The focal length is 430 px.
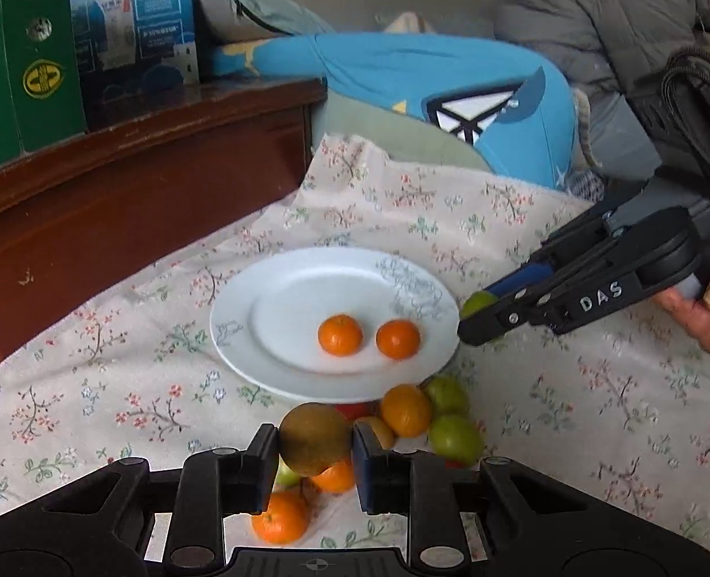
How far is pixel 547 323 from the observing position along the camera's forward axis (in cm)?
19.0

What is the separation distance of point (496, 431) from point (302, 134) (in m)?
0.42

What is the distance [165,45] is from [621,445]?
687 mm

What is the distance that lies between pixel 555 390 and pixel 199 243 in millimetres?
373

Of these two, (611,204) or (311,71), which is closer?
(611,204)

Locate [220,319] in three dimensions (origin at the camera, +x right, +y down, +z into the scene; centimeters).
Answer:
(-10.7, 2.4, 32.8)

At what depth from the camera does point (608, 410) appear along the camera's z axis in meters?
0.27

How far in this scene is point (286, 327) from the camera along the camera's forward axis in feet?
1.11

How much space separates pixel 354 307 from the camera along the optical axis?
367mm

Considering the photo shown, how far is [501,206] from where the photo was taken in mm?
434

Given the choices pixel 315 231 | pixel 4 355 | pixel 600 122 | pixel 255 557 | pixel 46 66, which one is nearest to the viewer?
pixel 255 557

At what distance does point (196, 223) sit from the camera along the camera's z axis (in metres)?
0.43

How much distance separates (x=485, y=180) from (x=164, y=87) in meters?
0.46

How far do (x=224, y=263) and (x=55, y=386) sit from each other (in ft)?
0.66

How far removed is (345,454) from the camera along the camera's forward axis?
0.14m

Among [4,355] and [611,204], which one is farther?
[4,355]

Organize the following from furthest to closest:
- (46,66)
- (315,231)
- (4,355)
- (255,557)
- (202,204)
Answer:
1. (315,231)
2. (202,204)
3. (4,355)
4. (46,66)
5. (255,557)

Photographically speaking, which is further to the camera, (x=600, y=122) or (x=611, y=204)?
(x=600, y=122)

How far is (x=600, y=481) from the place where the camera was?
221 millimetres

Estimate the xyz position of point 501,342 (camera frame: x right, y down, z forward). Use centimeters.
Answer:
(12.3, 4.3, 33.9)

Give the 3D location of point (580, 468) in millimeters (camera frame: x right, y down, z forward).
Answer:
(150, 112, 232)

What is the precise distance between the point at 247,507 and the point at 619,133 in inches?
34.80

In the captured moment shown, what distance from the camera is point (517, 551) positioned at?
57 mm
